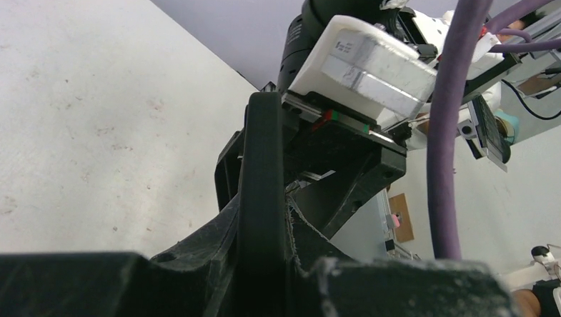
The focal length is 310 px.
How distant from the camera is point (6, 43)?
1.283 feet

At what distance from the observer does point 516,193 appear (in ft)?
7.128

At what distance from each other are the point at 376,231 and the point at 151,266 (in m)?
0.947

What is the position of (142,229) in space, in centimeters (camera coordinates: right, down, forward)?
(-18.3, 9.5, 40.5)

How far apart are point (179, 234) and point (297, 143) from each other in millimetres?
311

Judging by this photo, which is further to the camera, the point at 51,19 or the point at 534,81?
the point at 534,81

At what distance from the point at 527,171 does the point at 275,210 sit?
9.104 feet

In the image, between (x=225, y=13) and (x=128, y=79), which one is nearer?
(x=128, y=79)

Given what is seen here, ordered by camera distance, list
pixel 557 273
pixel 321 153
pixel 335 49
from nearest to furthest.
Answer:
1. pixel 335 49
2. pixel 321 153
3. pixel 557 273

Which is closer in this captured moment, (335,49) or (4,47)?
(335,49)

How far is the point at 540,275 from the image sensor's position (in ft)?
3.022

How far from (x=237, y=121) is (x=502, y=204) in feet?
7.567

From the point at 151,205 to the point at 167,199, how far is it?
28 millimetres

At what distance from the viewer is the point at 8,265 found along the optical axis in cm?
3.3

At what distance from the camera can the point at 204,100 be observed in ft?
2.035

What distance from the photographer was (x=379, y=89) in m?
0.143

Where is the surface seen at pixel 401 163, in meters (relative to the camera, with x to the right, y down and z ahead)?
(0.076, 0.003, 0.194)

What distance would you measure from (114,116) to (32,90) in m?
0.100

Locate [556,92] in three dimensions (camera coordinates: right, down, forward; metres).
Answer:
(0.528, -0.126, 0.594)

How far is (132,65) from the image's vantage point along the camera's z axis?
0.526 m

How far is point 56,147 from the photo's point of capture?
0.374 meters

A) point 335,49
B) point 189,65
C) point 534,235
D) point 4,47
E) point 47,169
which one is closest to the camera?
point 335,49

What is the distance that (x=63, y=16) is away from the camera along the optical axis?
0.472 m
